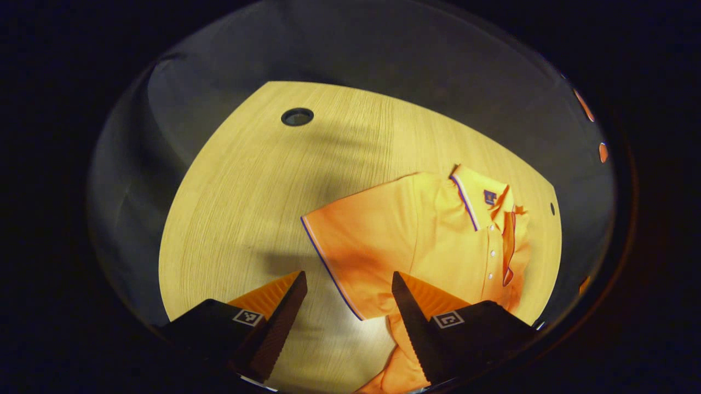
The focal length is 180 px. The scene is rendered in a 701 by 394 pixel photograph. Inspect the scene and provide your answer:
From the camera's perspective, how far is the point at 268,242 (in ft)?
0.614

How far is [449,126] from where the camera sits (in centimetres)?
32.2

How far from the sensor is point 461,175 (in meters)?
0.255

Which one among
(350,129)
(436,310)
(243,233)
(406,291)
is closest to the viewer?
(436,310)

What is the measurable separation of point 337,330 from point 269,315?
133 millimetres

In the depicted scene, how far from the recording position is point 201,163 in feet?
0.697

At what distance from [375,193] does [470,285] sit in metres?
0.217

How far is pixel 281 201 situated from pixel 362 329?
0.693ft

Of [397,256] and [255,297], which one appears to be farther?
[397,256]

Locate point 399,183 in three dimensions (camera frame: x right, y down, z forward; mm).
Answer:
(71, -30, 241)

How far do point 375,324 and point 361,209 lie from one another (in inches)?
6.68

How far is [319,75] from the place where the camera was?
293mm

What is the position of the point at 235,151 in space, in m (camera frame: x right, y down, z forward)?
(-0.182, -0.090, 0.228)

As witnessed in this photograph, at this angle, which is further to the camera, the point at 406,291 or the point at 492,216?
the point at 492,216

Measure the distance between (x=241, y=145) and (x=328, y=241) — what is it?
0.725 ft

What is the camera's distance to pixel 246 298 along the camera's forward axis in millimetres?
86

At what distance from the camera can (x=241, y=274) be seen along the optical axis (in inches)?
6.54

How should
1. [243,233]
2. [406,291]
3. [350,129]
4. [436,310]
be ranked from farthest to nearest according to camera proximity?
[350,129] → [243,233] → [406,291] → [436,310]

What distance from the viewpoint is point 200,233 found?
17.4 centimetres

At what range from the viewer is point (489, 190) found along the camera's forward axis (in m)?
0.263

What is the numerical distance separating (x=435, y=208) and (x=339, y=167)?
5.98 inches

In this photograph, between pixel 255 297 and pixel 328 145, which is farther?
pixel 328 145

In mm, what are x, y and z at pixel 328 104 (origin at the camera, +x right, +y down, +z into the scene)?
(-41, -216, 292)
